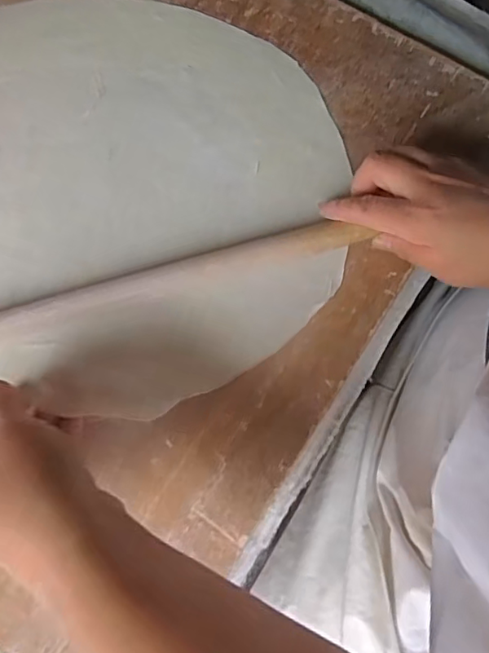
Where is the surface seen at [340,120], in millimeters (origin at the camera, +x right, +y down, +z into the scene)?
(70, -152, 386)

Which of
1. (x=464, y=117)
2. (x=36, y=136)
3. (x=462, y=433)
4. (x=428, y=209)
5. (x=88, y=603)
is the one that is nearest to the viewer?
(x=462, y=433)

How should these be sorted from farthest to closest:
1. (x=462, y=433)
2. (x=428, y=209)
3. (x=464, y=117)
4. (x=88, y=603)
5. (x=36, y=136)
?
(x=36, y=136) → (x=464, y=117) → (x=428, y=209) → (x=88, y=603) → (x=462, y=433)

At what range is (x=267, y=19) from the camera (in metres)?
0.404

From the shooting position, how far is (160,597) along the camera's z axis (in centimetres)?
27.5

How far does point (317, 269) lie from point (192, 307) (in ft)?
0.276

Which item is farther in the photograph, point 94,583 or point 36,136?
point 36,136

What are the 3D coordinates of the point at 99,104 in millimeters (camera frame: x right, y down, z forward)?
(-106, -166, 414)

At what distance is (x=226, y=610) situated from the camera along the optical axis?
0.929 feet

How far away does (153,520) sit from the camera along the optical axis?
0.378 meters

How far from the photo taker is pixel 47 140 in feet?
1.357

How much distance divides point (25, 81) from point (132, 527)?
0.318 metres

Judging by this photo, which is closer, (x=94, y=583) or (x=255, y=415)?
(x=94, y=583)

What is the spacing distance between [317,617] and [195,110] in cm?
38.4

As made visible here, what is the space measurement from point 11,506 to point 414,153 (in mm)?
273

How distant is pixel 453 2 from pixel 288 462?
1.263 feet

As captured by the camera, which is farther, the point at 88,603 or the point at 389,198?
the point at 389,198

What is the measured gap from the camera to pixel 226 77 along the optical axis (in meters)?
0.404

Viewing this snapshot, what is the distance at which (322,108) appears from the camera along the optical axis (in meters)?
0.390

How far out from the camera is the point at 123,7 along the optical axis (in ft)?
1.379

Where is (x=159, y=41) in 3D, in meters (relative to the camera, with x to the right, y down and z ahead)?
(-0.066, -0.221, 0.413)

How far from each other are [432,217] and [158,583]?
0.712 feet

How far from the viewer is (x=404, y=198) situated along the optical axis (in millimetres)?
324
